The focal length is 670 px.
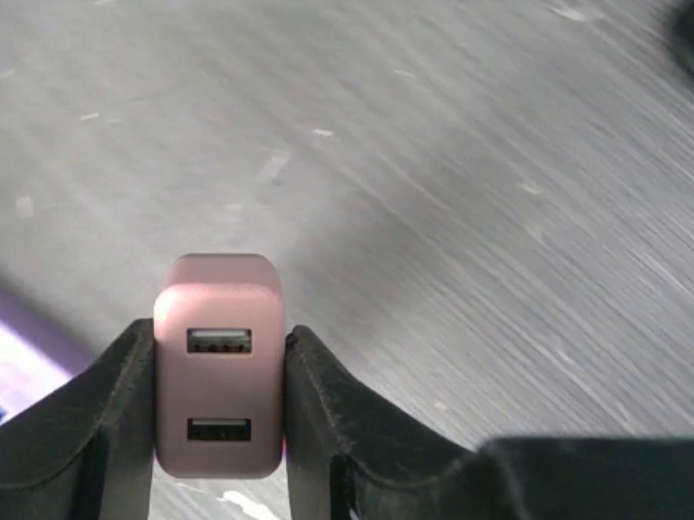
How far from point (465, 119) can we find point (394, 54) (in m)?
0.039

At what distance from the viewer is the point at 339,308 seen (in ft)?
0.934

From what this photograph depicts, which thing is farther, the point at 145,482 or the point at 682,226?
the point at 682,226

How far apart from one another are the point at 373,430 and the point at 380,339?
0.199 meters

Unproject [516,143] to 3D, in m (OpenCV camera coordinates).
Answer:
(0.067, -0.047, 0.284)

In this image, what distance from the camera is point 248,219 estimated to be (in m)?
0.283

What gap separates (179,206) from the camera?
0.282 metres

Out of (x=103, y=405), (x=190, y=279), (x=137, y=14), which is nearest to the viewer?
(x=103, y=405)

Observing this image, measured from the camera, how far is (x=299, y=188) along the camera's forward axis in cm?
28.2

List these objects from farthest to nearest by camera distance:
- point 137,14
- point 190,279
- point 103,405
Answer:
point 137,14, point 190,279, point 103,405

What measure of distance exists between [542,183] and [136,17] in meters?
0.184

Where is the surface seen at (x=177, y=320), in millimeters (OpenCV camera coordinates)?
(-32, 12, 123)

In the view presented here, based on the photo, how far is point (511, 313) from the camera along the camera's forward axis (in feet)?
0.939

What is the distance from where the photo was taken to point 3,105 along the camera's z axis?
0.278 meters

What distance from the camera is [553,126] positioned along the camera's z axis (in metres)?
0.284

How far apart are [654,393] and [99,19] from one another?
0.915 ft

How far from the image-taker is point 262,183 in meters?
0.282

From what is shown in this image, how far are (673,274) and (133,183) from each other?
224 mm

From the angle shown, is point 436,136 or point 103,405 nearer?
point 103,405

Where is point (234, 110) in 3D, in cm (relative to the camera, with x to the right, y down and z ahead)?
(-4.8, -6.4, 28.1)

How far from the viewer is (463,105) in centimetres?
28.3

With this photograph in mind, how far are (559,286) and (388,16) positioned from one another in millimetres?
130

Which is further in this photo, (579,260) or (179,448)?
(579,260)
